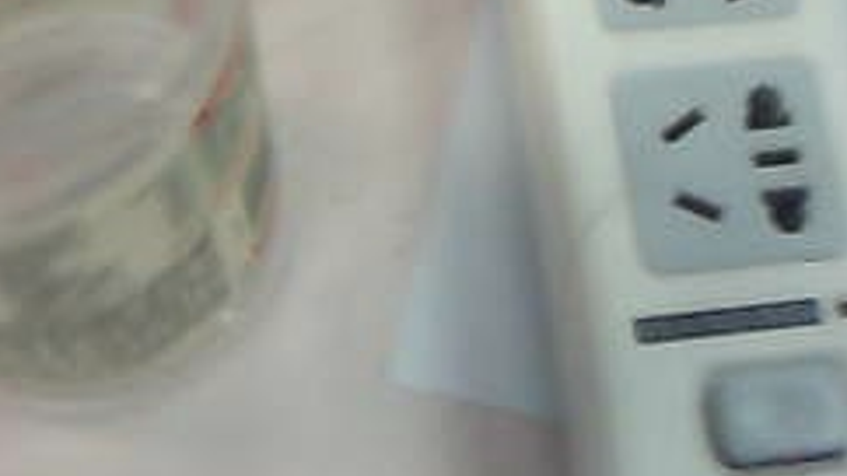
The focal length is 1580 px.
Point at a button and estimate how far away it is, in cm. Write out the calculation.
Pixel: (775, 414)
Edges: (774, 360), (786, 465)
Size in pixels = √((786 - 774)² + (465 - 360)²) = 106 px
Physical size ≈ 1.5 cm
Depth = focal length × physical size / size in pixels = 1580 × 1.5 / 106 = 22.4 cm
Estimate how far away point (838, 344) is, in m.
0.244
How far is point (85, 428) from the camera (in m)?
0.265
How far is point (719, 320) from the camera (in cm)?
24.3
